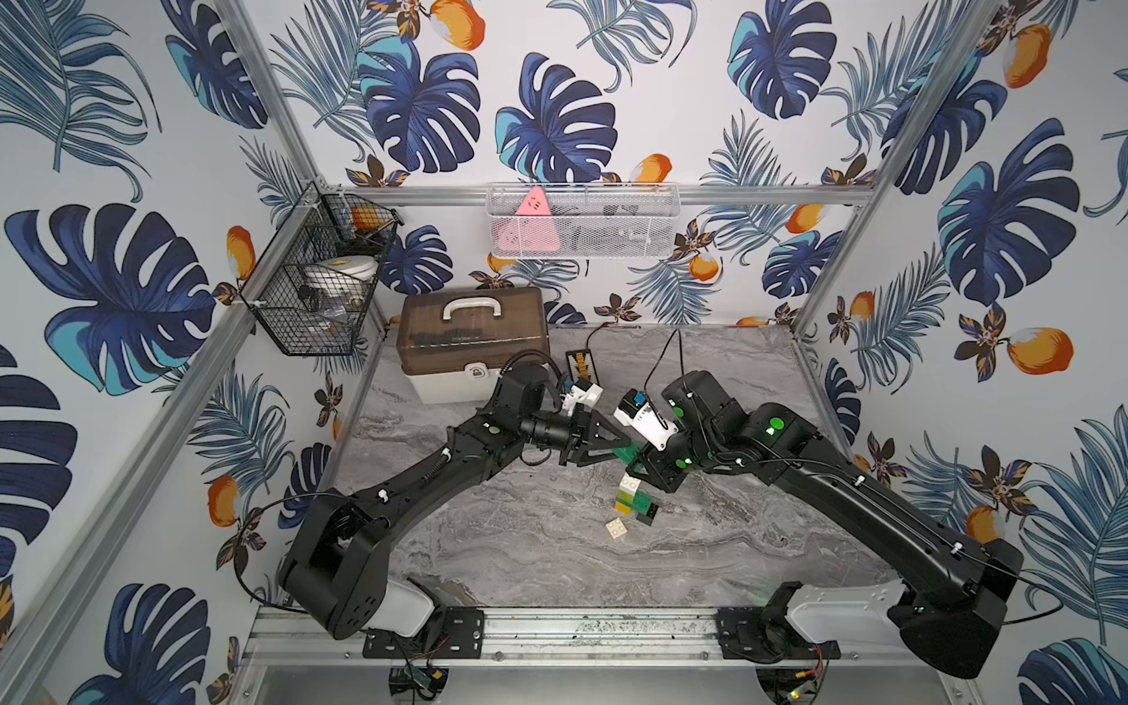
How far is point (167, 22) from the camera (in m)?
0.61
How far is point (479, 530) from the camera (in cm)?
88.0
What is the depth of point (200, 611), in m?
0.65
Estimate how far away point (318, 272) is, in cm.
80.0
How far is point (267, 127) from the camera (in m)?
0.82
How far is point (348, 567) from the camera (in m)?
0.42
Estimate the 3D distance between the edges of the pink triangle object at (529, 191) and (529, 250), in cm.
11.8
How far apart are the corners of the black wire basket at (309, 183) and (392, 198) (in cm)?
16.1
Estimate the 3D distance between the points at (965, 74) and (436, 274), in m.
1.13
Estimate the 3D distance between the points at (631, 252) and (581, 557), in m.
0.63
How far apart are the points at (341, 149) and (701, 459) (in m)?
0.90
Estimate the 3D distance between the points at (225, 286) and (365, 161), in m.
0.38
